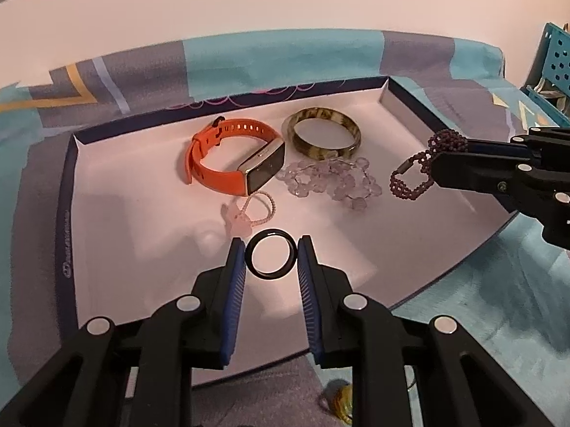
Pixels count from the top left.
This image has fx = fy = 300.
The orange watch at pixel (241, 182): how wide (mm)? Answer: 65 millimeters
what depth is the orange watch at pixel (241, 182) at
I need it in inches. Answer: 7.3 inches
